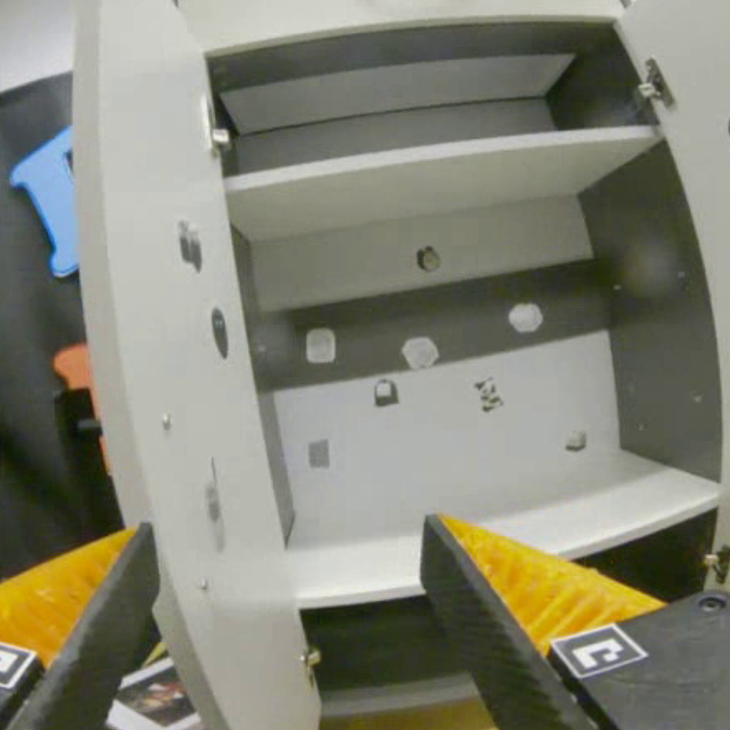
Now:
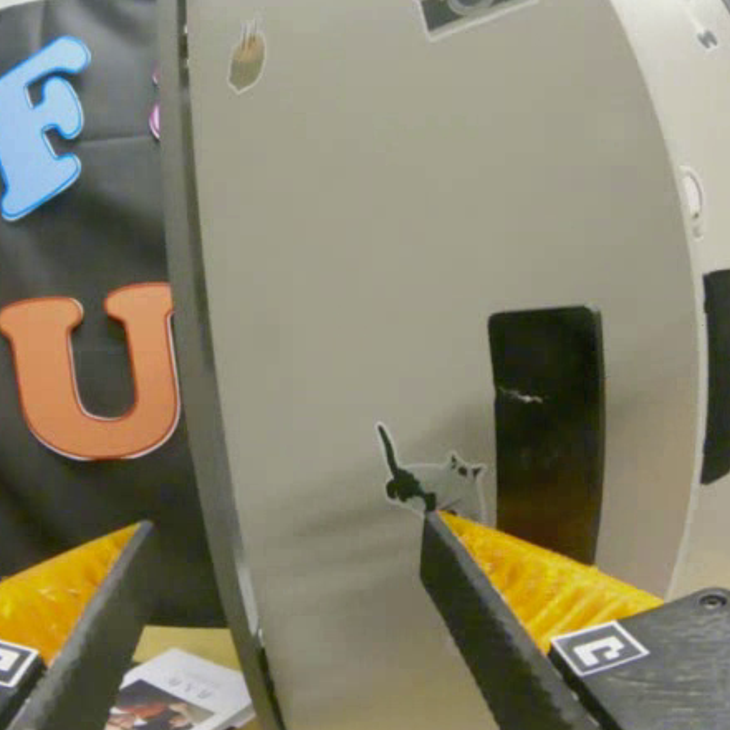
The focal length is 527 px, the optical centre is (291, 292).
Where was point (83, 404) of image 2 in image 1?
hidden
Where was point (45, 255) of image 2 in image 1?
hidden
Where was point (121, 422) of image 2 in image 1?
hidden
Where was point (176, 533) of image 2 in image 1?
hidden
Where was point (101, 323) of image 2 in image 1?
hidden
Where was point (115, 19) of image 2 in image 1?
hidden
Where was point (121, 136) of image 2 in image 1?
hidden
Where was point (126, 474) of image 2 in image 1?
hidden
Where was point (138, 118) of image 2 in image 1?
hidden
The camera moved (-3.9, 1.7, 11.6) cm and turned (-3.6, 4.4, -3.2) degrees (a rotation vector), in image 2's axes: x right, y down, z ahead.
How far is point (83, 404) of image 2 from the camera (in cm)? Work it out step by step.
Match in image 1: hidden, so can't triangulate
Depth ~ 80.7 cm
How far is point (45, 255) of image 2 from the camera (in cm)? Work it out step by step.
Match in image 1: hidden, so can't triangulate
Depth ~ 81.4 cm
